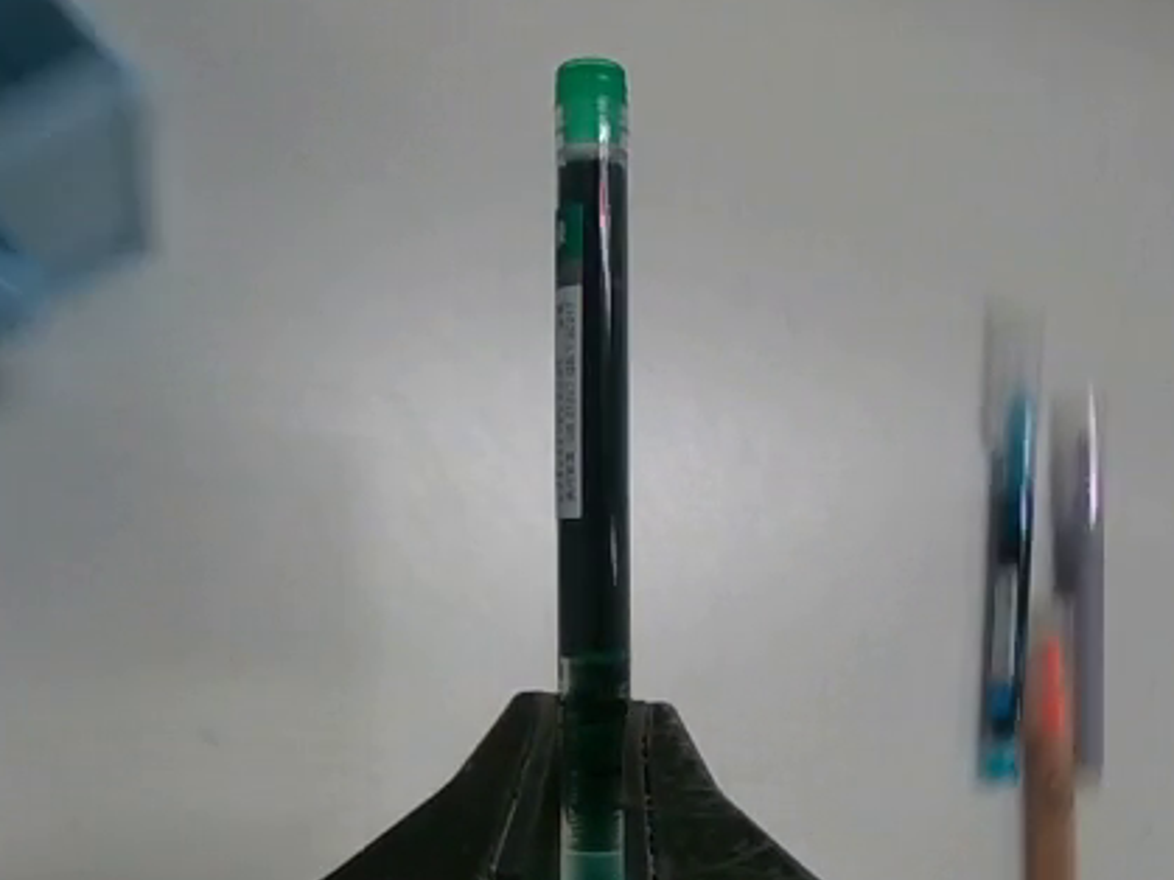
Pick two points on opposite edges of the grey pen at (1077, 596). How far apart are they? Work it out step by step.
Real size ~ 11.3 cm
Endpoints: (1077, 396), (1077, 766)
Apparent size = 766 - 396 = 370 px
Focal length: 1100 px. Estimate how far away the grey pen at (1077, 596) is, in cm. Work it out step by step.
Depth = focal length * real size / apparent size = 1100 * 11.3 / 370 = 33.6 cm
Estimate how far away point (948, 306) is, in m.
0.323
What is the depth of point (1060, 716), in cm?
31.6
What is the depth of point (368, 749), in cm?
25.3
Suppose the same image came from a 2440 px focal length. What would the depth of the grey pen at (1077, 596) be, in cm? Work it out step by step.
Depth = focal length * real size / apparent size = 2440 * 11.3 / 370 = 74.5 cm
